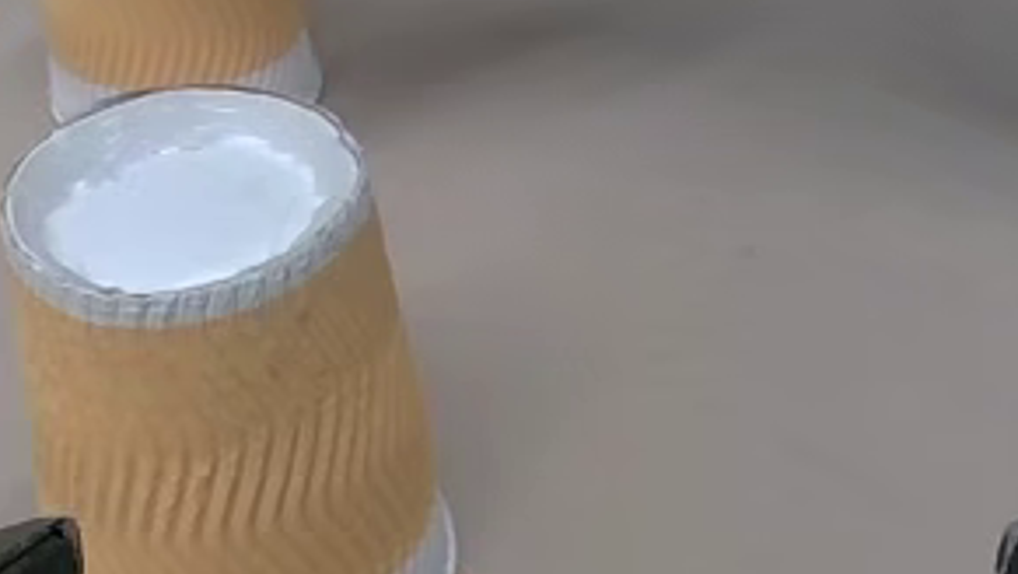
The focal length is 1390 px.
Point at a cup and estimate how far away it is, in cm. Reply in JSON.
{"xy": [232, 425], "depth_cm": 19.0}
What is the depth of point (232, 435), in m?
0.19
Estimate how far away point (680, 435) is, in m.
0.27
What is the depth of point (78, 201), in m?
0.20
